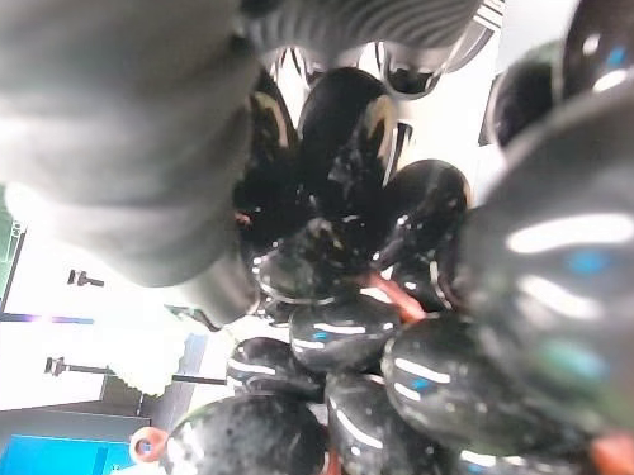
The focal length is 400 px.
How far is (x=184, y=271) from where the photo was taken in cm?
7.4

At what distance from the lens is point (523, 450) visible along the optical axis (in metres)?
0.079

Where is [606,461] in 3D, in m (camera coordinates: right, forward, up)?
(0.053, 0.078, -0.041)

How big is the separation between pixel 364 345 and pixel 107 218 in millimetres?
57

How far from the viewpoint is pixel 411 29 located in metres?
0.081

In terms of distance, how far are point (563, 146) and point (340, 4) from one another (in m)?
0.042

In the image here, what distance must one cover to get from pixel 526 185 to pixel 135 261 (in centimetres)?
6.5

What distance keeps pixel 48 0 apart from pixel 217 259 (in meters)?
0.049

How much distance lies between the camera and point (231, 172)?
0.068 metres

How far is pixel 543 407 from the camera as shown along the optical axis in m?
0.072

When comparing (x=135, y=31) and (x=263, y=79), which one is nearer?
(x=135, y=31)

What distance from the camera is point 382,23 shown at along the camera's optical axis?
0.254 ft

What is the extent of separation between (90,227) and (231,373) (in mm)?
60

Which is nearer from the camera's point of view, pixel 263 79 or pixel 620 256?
pixel 620 256

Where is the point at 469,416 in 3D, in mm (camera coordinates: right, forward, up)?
(28, 78, -34)

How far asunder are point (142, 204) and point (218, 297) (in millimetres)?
30

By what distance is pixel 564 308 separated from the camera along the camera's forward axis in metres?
0.061

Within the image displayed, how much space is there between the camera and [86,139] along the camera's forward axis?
0.048 m

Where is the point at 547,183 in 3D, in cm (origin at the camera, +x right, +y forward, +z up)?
(3.4, 6.6, 0.8)

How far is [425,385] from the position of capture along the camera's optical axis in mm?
79
